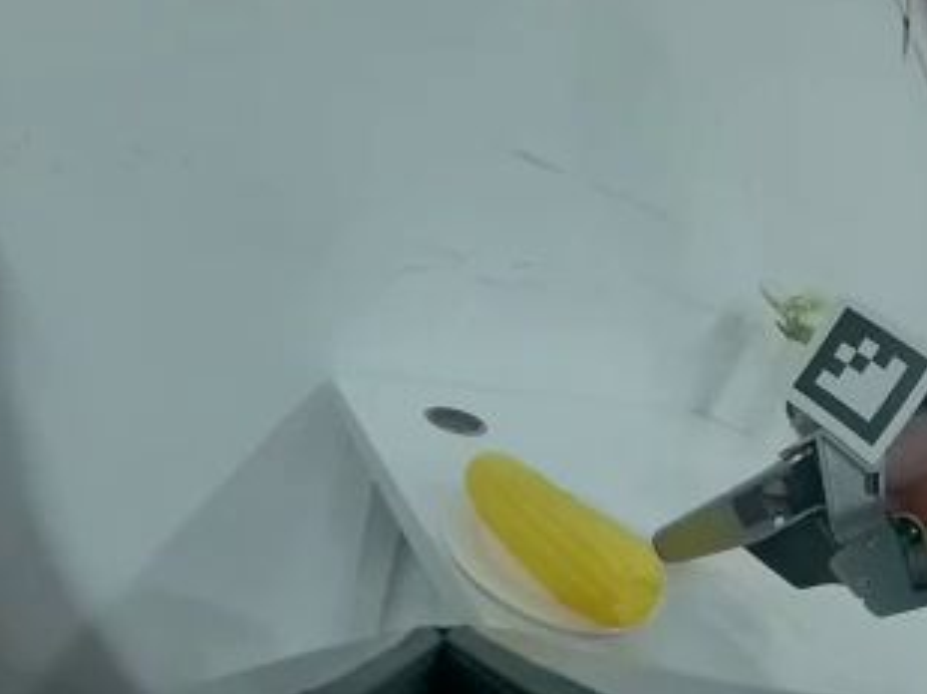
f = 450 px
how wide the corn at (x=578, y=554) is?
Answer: 5.2cm or so.
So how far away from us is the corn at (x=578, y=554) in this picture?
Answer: About 24.1cm from the camera.
